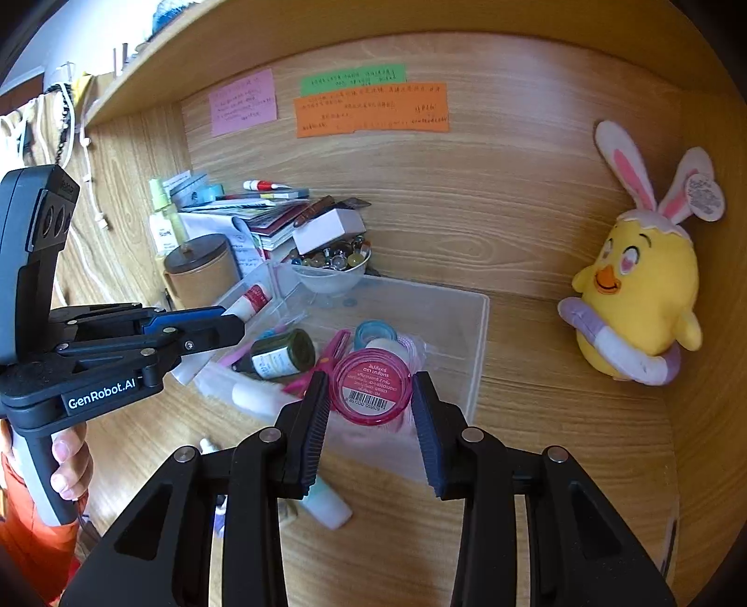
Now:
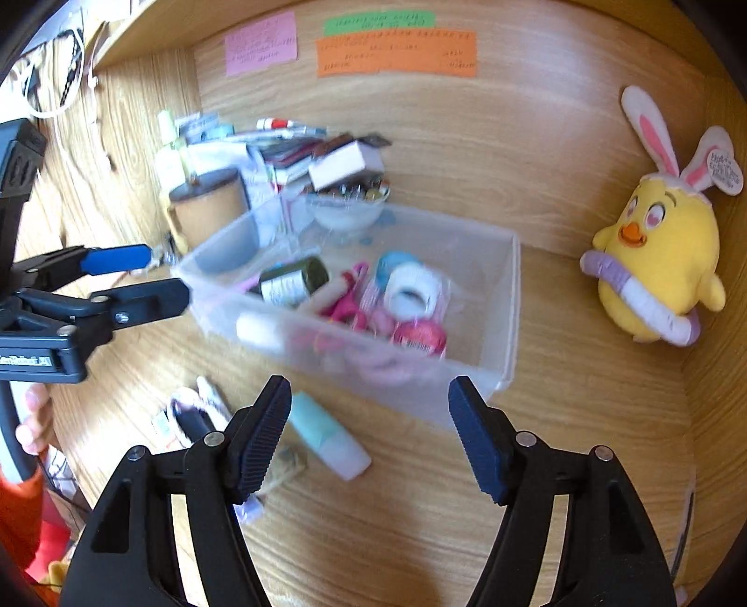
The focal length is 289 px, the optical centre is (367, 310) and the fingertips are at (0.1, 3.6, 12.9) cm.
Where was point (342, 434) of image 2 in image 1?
[326, 490]
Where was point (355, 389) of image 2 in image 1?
[339, 450]
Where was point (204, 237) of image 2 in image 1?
[199, 302]
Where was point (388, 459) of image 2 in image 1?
[368, 511]
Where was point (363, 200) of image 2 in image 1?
[345, 266]
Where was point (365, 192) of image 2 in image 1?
[346, 257]
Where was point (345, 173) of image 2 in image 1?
[327, 240]
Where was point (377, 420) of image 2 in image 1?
[358, 478]
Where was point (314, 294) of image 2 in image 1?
[300, 365]
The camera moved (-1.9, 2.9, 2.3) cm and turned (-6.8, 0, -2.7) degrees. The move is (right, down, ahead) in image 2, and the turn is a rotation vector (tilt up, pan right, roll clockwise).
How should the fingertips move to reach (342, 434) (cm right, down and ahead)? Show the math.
Same point in image 1: (326, 490)
Lens distortion: too large to triangulate
Depth ≈ 16.9 cm
Right of the camera ≈ -1.6 cm
Down from the camera ≈ 7.8 cm
Offset = (right, down, depth) − fingertips = (-1.6, 7.8, 16.9) − (0.1, 3.6, 12.9) = (-1.7, 4.2, 4.0) cm
Is that point where the fingertips would close? no
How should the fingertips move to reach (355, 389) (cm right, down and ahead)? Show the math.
Same point in image 1: (339, 450)
Lens distortion: too large to triangulate
Depth ≈ 19.8 cm
Right of the camera ≈ -0.8 cm
Down from the camera ≈ 5.6 cm
Offset = (right, down, depth) − fingertips = (-0.8, 5.6, 19.8) − (0.1, 3.6, 12.9) = (-0.9, 2.0, 6.9) cm
Is that point where the fingertips would close? no
